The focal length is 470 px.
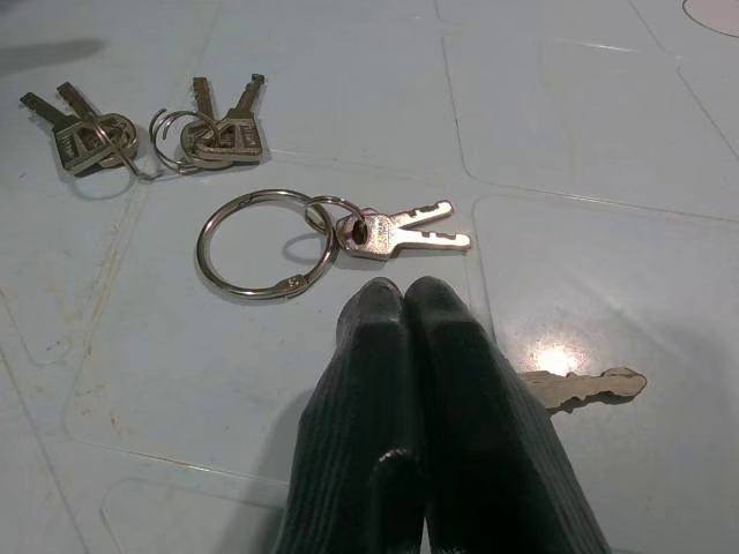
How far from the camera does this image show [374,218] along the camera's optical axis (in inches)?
5.81

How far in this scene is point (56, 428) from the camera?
11.0 centimetres

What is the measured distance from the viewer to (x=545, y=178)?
17.1cm

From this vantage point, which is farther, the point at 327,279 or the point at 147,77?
the point at 147,77

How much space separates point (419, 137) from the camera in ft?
0.588

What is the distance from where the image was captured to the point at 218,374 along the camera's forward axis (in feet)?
0.395

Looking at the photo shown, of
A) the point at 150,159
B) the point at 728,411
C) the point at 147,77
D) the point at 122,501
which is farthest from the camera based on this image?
the point at 147,77

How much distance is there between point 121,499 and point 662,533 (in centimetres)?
11.8

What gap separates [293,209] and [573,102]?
0.430 feet

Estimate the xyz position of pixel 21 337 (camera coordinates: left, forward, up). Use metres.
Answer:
(0.090, 0.123, -0.017)

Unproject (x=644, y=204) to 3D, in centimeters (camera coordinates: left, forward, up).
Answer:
(-9.9, 16.6, 2.4)

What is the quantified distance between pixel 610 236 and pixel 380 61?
121 millimetres

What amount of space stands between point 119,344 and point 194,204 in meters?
0.051

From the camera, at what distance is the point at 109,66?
0.637 feet

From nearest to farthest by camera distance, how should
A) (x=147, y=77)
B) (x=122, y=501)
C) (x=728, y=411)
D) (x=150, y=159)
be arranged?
1. (x=122, y=501)
2. (x=728, y=411)
3. (x=150, y=159)
4. (x=147, y=77)

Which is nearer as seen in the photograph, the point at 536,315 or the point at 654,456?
the point at 654,456

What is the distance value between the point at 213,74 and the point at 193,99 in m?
0.018

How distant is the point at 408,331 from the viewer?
7.9 cm

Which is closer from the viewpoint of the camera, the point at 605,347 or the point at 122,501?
the point at 122,501

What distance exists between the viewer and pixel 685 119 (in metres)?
0.198

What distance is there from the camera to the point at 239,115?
173 mm

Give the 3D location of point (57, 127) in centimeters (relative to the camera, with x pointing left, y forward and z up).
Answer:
(10.9, 16.6, 5.1)

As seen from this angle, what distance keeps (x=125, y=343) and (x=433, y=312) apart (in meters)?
0.087
